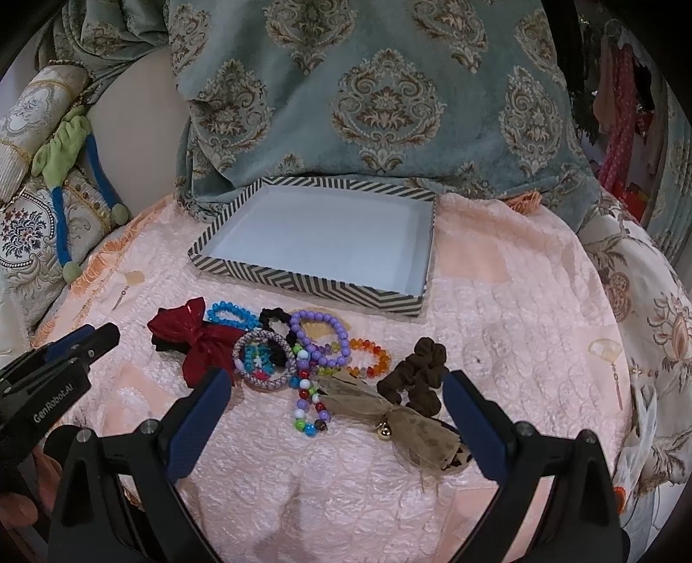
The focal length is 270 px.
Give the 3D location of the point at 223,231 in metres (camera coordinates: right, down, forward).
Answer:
(-0.186, -0.108, 0.406)

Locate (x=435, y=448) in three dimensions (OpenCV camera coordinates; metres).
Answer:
(0.070, 0.105, 0.151)

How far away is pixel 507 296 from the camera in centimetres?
27.5

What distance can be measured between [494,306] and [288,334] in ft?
0.776

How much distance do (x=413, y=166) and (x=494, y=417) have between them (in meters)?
0.449

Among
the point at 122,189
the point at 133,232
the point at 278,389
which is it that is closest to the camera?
the point at 278,389

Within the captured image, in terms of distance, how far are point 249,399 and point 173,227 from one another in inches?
17.95

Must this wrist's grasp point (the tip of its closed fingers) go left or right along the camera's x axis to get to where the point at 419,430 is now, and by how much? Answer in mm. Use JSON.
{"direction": "right", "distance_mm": 59}

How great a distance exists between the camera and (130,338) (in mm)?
267

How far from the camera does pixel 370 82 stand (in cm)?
36.6

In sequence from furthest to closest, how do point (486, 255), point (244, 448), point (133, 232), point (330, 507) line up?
point (133, 232)
point (486, 255)
point (244, 448)
point (330, 507)

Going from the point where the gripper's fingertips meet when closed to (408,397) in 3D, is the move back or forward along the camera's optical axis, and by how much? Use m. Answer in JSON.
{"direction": "forward", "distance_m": 0.076}

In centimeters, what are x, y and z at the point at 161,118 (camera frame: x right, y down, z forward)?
(-44.4, -45.7, 45.6)

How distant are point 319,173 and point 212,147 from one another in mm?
223

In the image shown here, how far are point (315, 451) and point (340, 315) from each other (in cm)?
14.7

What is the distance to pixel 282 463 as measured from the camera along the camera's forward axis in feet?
0.589

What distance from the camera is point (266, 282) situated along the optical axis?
0.323 meters

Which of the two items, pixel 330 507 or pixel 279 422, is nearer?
pixel 330 507

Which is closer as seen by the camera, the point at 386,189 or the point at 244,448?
the point at 244,448

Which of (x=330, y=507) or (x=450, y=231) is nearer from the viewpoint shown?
(x=330, y=507)

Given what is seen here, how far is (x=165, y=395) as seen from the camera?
8.98 inches

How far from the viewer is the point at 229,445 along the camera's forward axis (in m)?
0.191

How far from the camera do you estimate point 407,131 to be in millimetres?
393

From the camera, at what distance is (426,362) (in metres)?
0.209

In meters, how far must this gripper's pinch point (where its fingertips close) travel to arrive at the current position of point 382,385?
0.096

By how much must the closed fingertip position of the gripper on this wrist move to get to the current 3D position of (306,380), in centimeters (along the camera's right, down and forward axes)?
(-2.5, 3.7, 9.3)

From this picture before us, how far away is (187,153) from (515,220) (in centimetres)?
65.6
